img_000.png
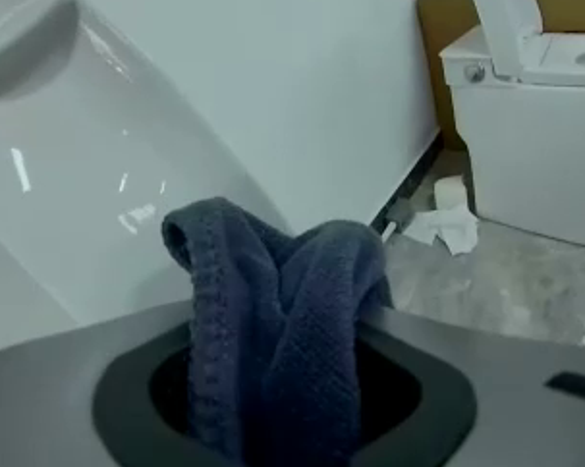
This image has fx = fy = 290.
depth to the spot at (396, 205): 0.907 m.
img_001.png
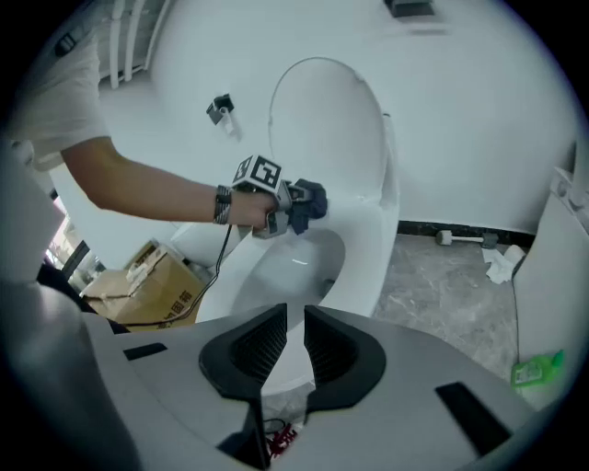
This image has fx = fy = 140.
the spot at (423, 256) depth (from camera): 0.528 m.
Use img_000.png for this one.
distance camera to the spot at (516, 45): 0.415 m.
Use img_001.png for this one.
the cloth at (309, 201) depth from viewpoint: 0.340 m.
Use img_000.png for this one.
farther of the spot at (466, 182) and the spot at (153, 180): The spot at (466, 182).
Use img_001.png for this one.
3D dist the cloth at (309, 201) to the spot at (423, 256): 0.639 m.
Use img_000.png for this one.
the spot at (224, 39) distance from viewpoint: 0.397 m.
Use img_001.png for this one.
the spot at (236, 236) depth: 1.307 m.
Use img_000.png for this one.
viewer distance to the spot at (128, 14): 0.288 m.
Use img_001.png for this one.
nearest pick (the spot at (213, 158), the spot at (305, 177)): The spot at (305, 177).
